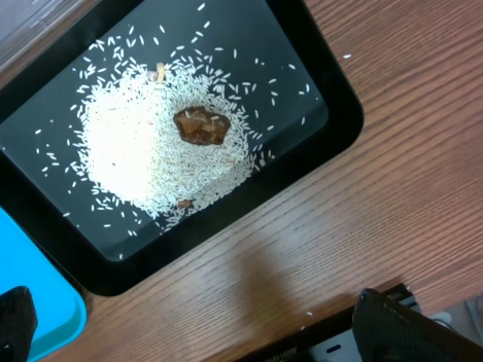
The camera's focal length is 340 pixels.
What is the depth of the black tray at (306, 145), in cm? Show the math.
Real size ≈ 27.8 cm
Edge pixels: (10, 214), (311, 17)
Size in the image = √((311 − 10)² + (214 − 17)²) = 360 px
Depth = focal length × real size / size in the image = 340 × 27.8 / 360 = 26.3 cm
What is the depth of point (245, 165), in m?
0.297
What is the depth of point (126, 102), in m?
0.276
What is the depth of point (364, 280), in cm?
34.7
